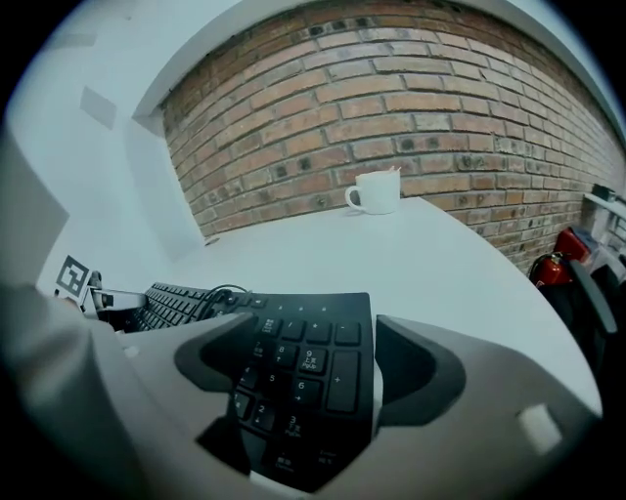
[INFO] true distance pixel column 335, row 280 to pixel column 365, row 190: 22.3 centimetres.
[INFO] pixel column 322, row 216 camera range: 40.3 centimetres.
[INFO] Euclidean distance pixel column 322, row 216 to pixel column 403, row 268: 27.9 centimetres.
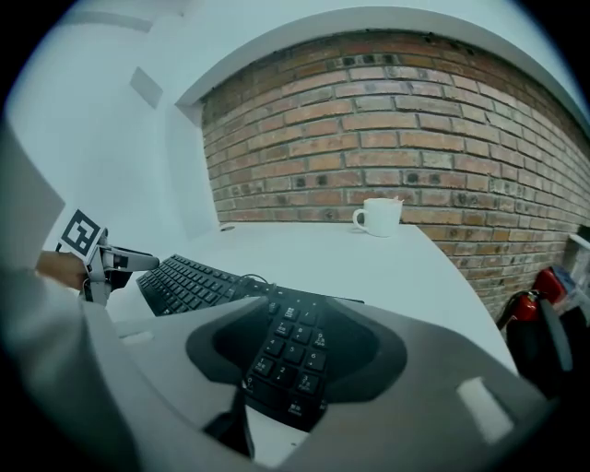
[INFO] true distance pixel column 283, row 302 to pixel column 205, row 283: 13.4 centimetres.
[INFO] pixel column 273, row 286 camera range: 17.9 centimetres.
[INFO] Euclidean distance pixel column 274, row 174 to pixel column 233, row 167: 21.2 centimetres.
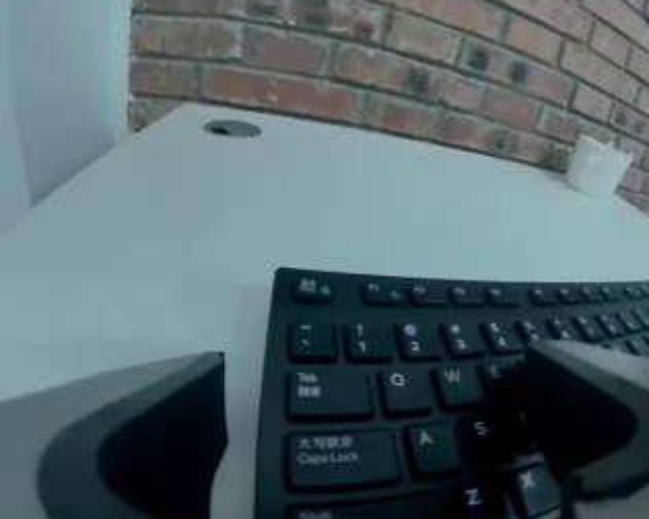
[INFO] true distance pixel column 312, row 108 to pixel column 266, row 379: 39.0 centimetres.
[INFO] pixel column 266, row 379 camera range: 11.0 centimetres.
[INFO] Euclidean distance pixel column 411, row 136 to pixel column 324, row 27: 20.4 centimetres.
